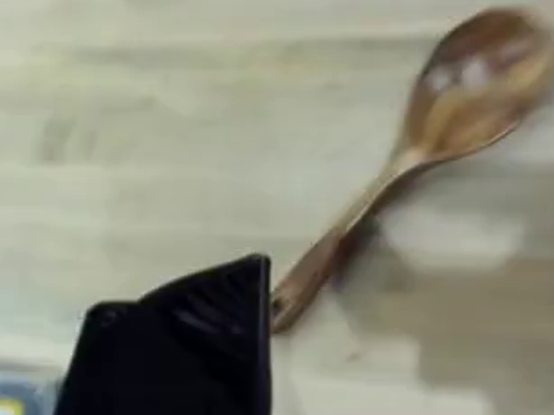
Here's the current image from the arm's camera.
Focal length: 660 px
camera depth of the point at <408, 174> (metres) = 0.419
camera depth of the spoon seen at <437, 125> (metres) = 0.400
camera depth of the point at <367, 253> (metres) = 0.428
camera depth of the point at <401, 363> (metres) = 0.416
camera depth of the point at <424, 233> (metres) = 0.417
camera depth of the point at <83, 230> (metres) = 0.504
